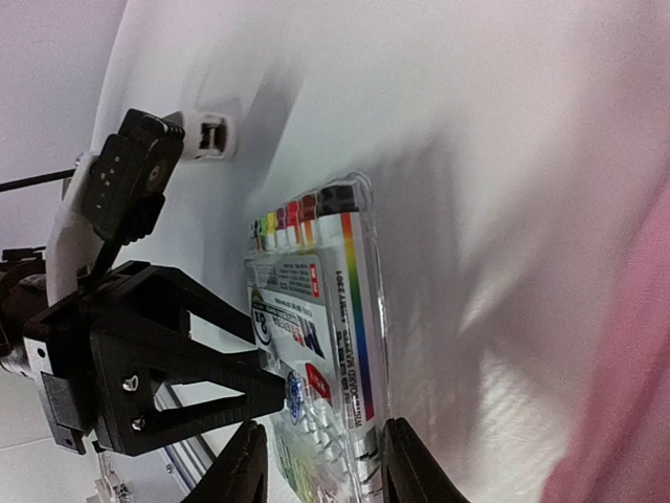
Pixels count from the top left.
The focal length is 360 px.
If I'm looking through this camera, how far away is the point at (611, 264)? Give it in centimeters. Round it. 9 cm.
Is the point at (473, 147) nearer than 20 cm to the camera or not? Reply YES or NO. YES.
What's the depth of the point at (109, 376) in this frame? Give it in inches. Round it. 5 in.
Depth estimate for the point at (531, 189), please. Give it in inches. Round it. 4 in.
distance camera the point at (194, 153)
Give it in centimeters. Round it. 18 cm.
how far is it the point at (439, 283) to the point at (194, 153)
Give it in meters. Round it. 0.14 m.
